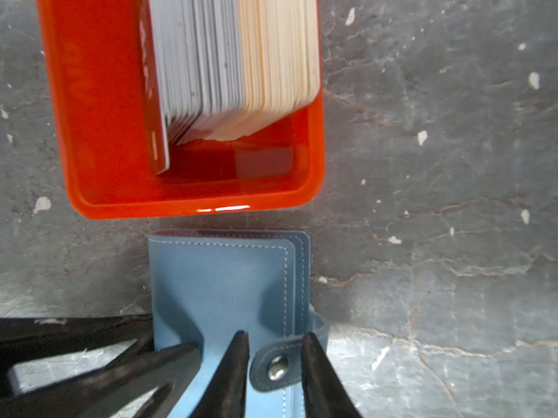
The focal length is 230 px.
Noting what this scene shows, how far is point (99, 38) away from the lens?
0.097m

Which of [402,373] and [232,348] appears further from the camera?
[402,373]

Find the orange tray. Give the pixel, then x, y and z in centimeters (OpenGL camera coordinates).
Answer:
(100, 145), at (-7.4, 2.5, -9.6)

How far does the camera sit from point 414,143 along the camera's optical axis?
0.112 m

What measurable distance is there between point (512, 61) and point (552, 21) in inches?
0.79

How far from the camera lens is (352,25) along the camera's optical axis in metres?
0.109

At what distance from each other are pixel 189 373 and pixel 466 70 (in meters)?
0.181

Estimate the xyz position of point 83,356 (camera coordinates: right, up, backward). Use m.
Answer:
(-0.119, -0.085, -0.141)

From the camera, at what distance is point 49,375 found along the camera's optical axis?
0.474 feet

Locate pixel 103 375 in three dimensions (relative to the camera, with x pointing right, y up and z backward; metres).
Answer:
(-0.059, -0.053, -0.078)

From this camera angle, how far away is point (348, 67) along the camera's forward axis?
111 mm

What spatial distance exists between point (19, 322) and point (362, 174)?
0.161 meters

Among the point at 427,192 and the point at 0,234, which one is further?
the point at 0,234

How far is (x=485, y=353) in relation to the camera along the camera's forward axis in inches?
4.71

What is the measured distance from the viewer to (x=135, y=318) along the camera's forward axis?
0.394ft

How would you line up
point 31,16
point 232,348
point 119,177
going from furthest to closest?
point 31,16, point 119,177, point 232,348

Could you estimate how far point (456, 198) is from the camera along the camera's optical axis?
0.372 feet

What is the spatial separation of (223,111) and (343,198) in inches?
2.76
